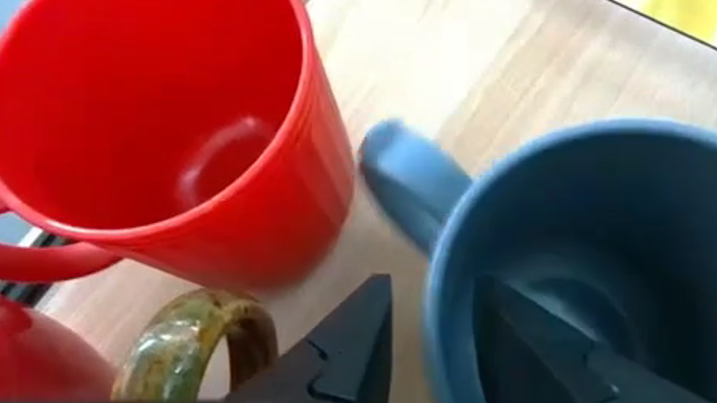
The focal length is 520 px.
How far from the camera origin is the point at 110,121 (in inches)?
6.85

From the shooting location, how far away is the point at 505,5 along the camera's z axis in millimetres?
243

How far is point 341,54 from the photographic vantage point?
0.813 feet

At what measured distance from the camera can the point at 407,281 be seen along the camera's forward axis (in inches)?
7.95

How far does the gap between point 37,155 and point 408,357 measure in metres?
0.14

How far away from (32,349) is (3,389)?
1.4 centimetres

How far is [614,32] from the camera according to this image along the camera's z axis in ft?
0.75

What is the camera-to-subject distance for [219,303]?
0.356 ft

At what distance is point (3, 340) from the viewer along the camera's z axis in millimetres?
131

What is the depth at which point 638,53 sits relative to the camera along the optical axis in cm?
22.2

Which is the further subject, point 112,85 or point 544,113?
point 544,113

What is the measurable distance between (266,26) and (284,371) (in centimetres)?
12.5

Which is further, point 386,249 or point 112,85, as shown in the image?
point 386,249

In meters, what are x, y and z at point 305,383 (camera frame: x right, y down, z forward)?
(-0.006, 0.022, 0.062)

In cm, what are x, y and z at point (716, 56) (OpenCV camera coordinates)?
(15.6, -6.3, 21.3)

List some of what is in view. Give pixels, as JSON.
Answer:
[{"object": "handle", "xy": [399, 174]}]

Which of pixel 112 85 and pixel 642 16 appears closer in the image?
pixel 112 85

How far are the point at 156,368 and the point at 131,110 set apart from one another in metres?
0.11
